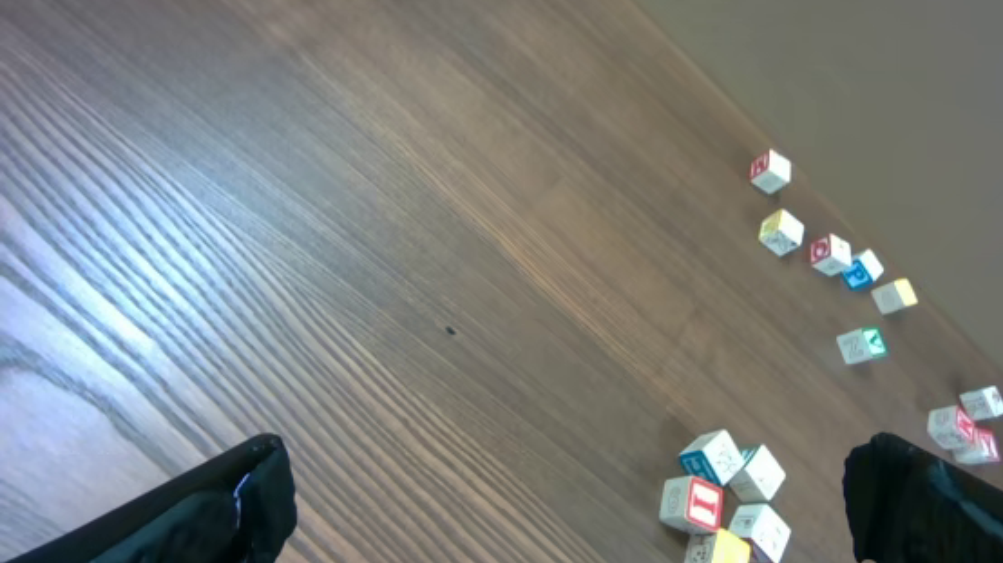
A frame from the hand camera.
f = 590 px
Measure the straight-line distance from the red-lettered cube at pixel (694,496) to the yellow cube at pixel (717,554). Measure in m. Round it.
0.04 m
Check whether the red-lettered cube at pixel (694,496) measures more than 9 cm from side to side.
no
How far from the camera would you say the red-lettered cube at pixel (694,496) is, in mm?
398 mm
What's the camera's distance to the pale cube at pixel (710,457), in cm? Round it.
42 cm
